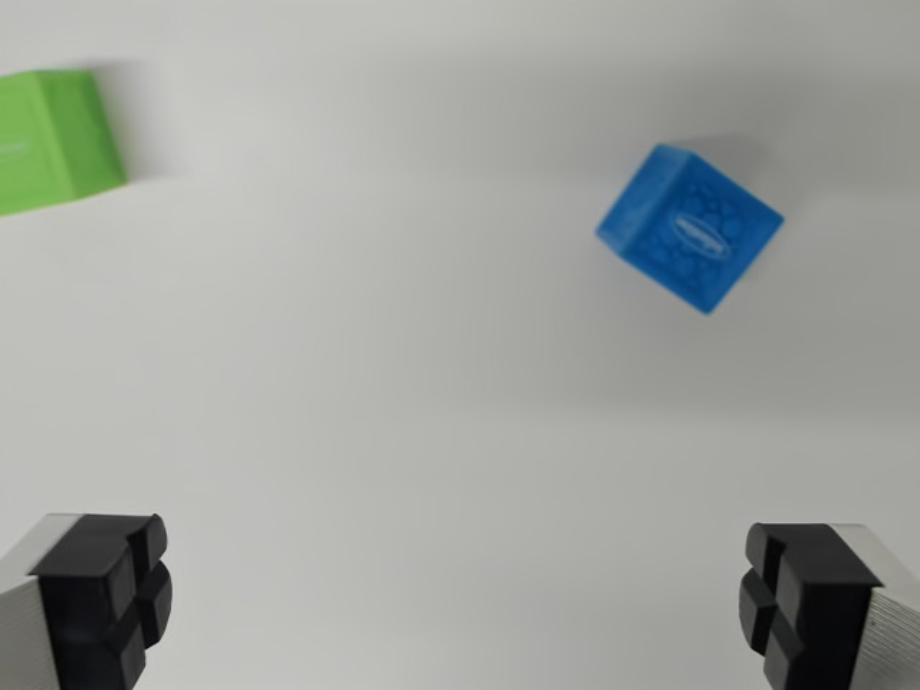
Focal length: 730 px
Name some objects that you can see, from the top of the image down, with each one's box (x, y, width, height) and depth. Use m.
green block: [0, 70, 126, 144], 0.306 m
blue cube: [598, 145, 185, 168], 0.325 m

